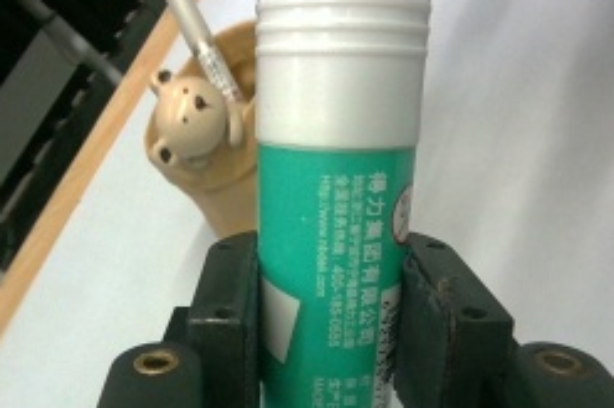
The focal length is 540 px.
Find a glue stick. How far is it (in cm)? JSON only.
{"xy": [342, 11], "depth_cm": 7.6}
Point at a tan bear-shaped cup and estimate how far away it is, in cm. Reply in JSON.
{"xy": [199, 137], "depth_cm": 18.6}
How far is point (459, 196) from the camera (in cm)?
22.3
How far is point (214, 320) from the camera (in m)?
0.076
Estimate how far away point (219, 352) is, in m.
0.076
